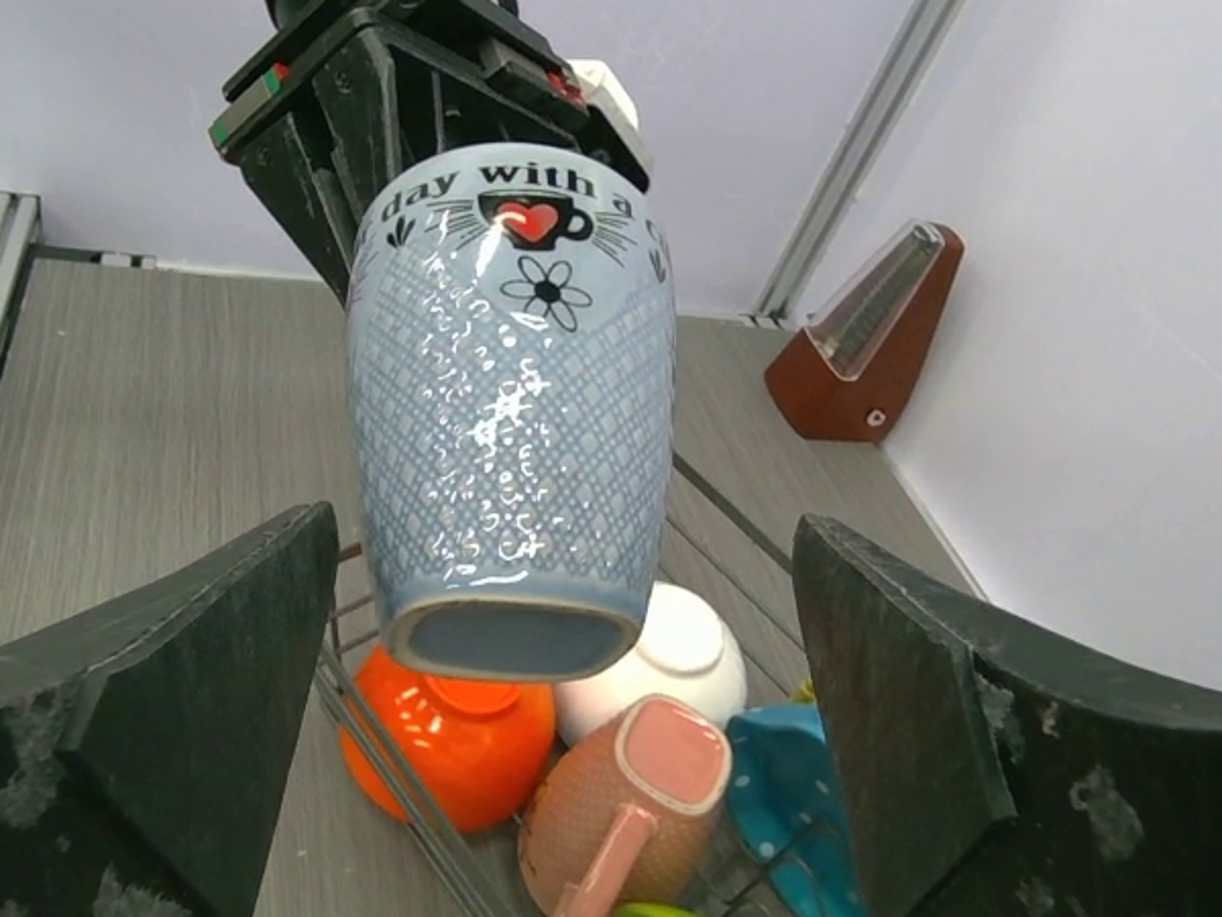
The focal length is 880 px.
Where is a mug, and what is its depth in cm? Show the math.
Location: (514, 325)
Endpoints: (498, 680), (518, 144)
Apparent size = sqrt((518 - 498)**2 + (680 - 144)**2) = 536 px
True size ~ 10.0 cm
Distance from the camera = focal length * true size / apparent size = 880 * 10.0 / 536 = 16.4 cm
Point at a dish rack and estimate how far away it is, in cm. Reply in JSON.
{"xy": [440, 840], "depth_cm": 40.0}
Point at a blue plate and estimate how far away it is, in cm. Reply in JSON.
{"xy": [783, 795], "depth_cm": 42.6}
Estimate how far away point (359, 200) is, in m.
0.209
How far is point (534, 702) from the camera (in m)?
0.432
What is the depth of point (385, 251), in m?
0.166
